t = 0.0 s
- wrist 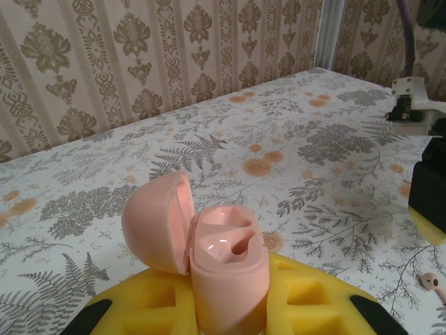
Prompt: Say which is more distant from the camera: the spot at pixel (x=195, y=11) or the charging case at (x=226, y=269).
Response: the spot at pixel (x=195, y=11)

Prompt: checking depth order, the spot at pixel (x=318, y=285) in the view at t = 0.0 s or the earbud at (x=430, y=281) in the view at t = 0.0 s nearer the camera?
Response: the spot at pixel (x=318, y=285) in the view at t = 0.0 s

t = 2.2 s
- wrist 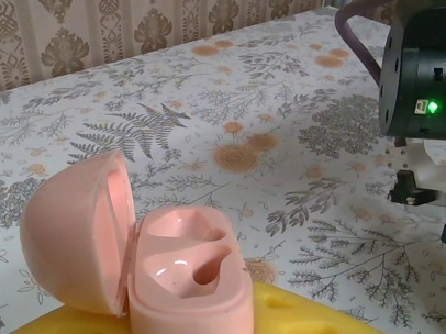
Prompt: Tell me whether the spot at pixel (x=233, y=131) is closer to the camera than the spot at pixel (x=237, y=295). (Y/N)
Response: N

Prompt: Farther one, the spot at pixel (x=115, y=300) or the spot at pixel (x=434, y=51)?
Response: the spot at pixel (x=434, y=51)

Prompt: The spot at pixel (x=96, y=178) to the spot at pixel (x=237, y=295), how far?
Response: roughly 1.2 in

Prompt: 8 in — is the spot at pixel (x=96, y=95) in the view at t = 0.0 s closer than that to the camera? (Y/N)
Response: N

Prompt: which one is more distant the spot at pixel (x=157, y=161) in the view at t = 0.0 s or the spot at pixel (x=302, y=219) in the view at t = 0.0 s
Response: the spot at pixel (x=157, y=161) in the view at t = 0.0 s

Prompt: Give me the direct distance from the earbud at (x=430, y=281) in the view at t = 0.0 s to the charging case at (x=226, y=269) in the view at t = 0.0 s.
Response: roughly 11.3 in

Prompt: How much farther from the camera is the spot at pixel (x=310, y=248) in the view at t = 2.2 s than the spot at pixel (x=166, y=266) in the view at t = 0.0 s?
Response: 11.0 in

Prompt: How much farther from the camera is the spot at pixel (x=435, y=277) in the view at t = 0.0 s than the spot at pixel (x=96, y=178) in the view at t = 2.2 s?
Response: 7.2 in

